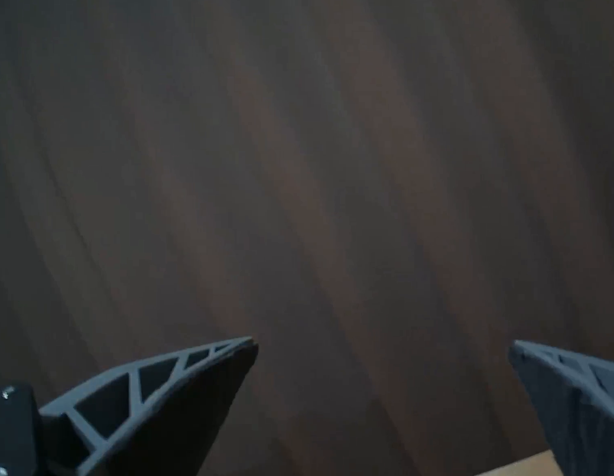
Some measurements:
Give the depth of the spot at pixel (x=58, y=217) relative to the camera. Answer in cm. I'd say 91.4cm.
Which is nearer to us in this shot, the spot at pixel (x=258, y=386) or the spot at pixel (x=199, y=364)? Pretty sure it's the spot at pixel (x=199, y=364).
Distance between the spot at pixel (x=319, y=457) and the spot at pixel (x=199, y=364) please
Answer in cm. Looks like 92.5cm.
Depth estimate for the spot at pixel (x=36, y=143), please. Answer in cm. Looks like 89.8cm.
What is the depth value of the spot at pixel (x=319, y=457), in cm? The camera is 88.2cm from the spot at pixel (x=319, y=457).
